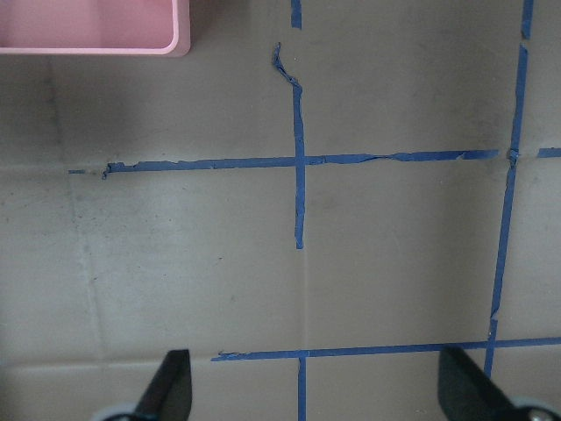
**The spot at [173, 138] is how far from the camera?
1: 0.16 meters
2: 0.26 meters
3: 0.09 meters
4: 0.44 meters**
4

**Tell me the distance from the camera to the box near [87, 35].
1: 0.26 meters
2: 0.40 meters
3: 0.17 meters
4: 0.62 meters**
2

**In this picture, how far from the camera is the spot at [528, 82]?
1: 0.21 meters
2: 0.43 meters
3: 0.62 meters
4: 0.30 meters**
2

**Depth reading at the spot at [429, 247]?
1: 0.48 meters
2: 0.27 meters**
1

**Please tell me the depth of the spot at [489, 196] as seen from the camera.
1: 0.46 meters
2: 0.93 meters**
1

**How far away does the spot at [369, 187] sit from the point where this was shot?
1: 0.90 meters
2: 0.46 meters**
2

**What is the direct line distance between the box near [87, 35] and the spot at [528, 82]?
1: 1.21 meters
2: 0.75 meters
3: 0.46 meters**
3

